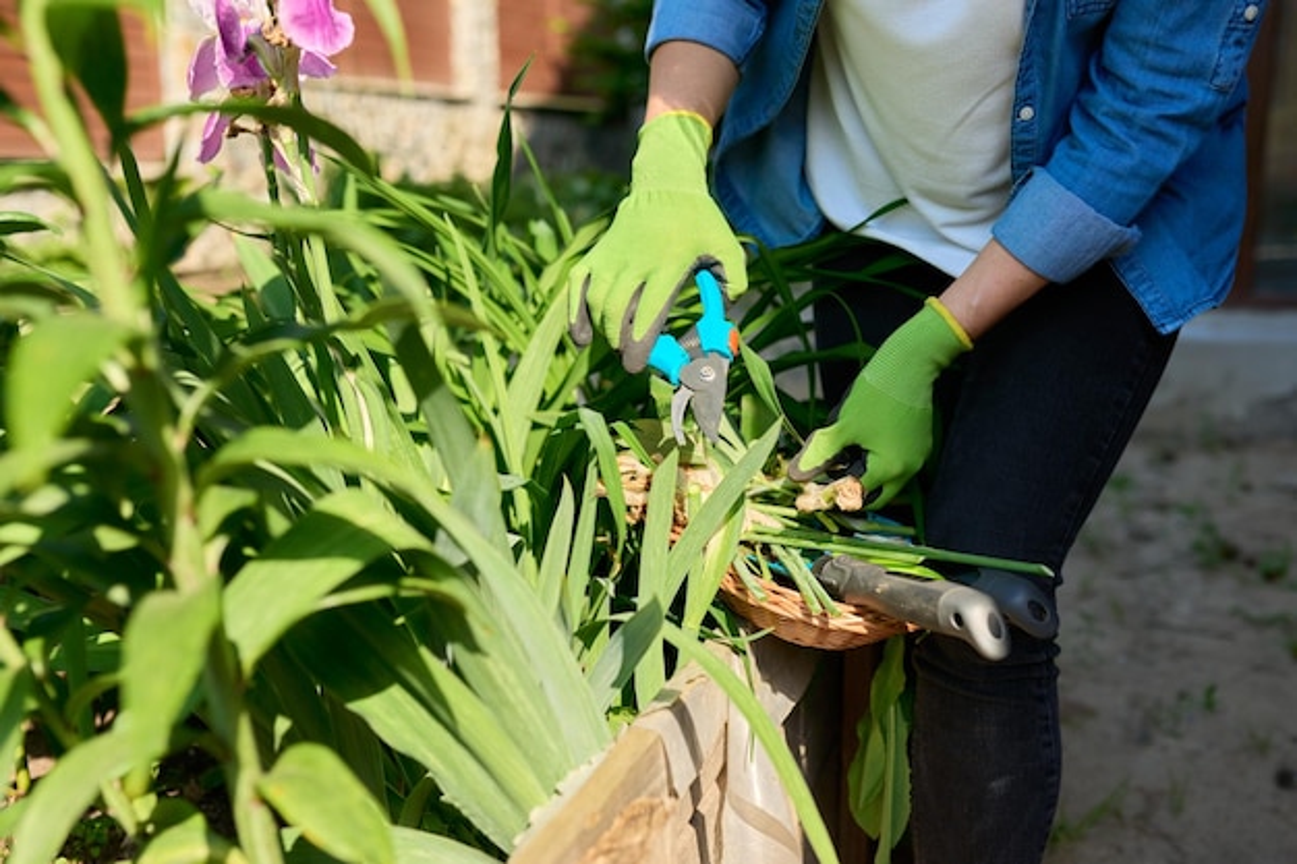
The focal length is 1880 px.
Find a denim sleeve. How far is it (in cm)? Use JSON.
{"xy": [1057, 231], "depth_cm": 140.2}
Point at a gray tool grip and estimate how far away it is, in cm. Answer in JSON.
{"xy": [918, 601], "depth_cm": 130.5}
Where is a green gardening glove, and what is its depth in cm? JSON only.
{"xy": [655, 243], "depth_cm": 148.1}
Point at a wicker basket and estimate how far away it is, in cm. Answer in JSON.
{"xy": [806, 622], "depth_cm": 136.4}
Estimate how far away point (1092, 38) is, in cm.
148.5
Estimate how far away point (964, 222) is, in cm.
157.0
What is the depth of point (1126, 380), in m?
1.462
